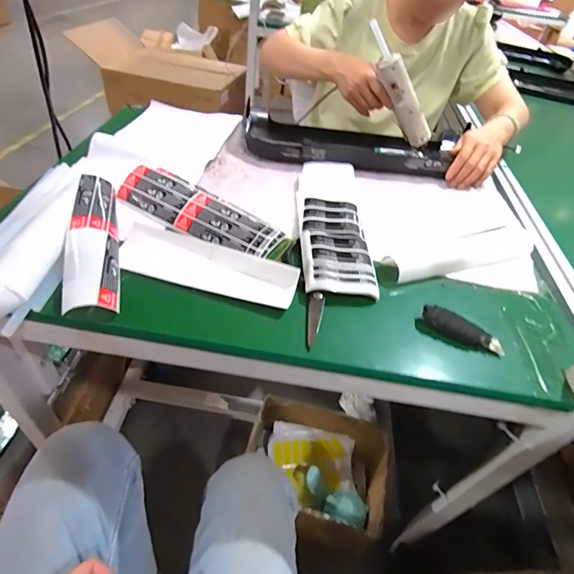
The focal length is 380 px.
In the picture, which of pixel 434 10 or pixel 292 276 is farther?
pixel 434 10

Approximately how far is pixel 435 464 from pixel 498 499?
0.574 feet

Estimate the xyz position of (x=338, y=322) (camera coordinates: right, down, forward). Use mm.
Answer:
(60, 40, 457)

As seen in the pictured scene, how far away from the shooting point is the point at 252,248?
0.514 meters

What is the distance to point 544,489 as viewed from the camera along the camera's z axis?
3.349ft

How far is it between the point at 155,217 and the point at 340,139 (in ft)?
1.406

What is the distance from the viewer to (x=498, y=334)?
1.592 feet

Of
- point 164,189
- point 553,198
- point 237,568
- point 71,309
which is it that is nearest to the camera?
point 71,309

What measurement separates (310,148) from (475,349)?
1.443ft

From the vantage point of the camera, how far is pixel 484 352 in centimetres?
46.0

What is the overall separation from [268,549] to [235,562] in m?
0.040

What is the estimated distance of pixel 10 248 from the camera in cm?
45.6

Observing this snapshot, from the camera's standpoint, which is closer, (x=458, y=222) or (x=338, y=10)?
(x=458, y=222)

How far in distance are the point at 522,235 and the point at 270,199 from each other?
1.309 ft

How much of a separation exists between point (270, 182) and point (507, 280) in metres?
0.398

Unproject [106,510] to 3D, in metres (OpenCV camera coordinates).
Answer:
(-0.226, 0.275, 0.491)

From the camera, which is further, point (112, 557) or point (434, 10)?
point (434, 10)

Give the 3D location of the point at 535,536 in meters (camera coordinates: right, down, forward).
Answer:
(0.600, 0.599, 0.991)

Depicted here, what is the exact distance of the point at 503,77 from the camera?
842 mm

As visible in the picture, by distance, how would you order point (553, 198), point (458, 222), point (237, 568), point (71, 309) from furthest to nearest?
1. point (553, 198)
2. point (458, 222)
3. point (237, 568)
4. point (71, 309)

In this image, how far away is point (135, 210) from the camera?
56.7cm

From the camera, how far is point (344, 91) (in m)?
0.716

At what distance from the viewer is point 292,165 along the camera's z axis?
694 millimetres
